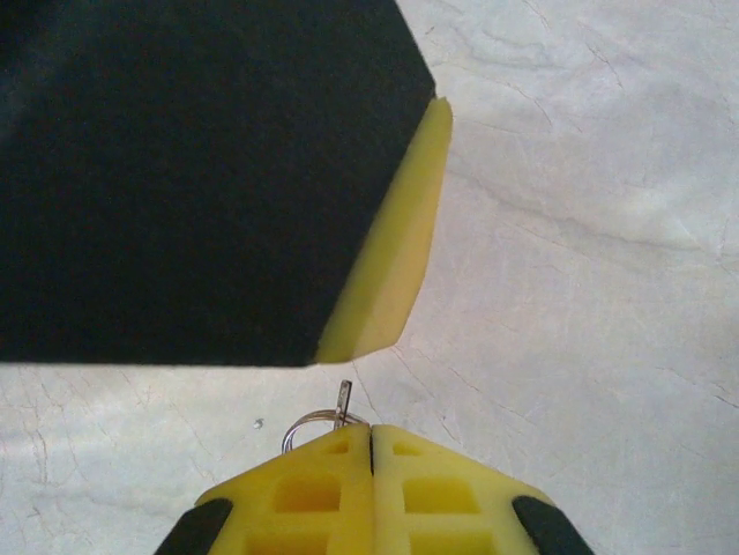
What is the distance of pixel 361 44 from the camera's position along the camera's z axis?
4.7cm

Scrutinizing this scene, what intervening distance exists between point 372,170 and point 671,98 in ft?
1.011

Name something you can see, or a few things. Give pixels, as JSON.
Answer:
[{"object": "small silver key", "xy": [345, 397]}]

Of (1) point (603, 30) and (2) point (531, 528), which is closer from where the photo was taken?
(2) point (531, 528)

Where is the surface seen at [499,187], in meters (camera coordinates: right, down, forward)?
(0.078, -0.053, 0.262)

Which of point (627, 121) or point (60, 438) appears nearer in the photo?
point (60, 438)

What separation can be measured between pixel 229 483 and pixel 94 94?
2.28 inches

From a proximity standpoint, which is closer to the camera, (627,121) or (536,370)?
(536,370)

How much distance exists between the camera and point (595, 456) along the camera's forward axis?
0.611 ft

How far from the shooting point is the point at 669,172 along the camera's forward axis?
0.816 feet

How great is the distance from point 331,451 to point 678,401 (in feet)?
0.590

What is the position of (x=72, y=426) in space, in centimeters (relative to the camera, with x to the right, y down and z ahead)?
(-15.0, 7.6, 23.2)

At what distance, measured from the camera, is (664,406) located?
19.1cm

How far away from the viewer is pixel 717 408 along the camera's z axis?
0.188 metres

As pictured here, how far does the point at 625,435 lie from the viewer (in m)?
0.188

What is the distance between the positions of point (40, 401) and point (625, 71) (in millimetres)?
402

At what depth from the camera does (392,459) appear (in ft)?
0.248

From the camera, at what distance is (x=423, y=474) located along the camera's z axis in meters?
0.071
